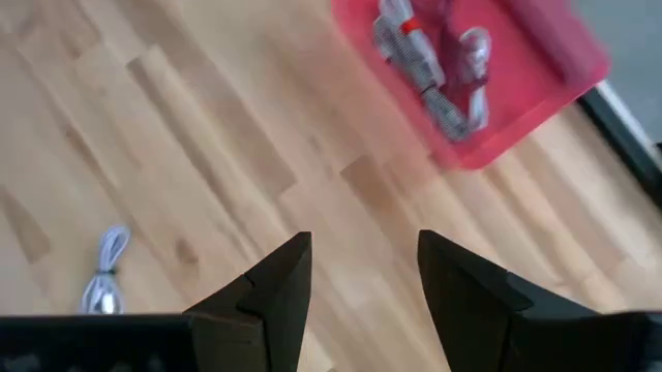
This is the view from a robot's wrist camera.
Prompt: In the left-right direction, how far is the pink tray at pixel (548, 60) from the fingers?
Response: Right: 238 mm

Prompt: How much further along its pointing direction must the tool tip go to reach the level of the pink tray?
Response: 322 mm

Prompt: How much higher or lower than the tool line is the pink tray, as seen by the wrist camera?
Response: Up: 58 mm

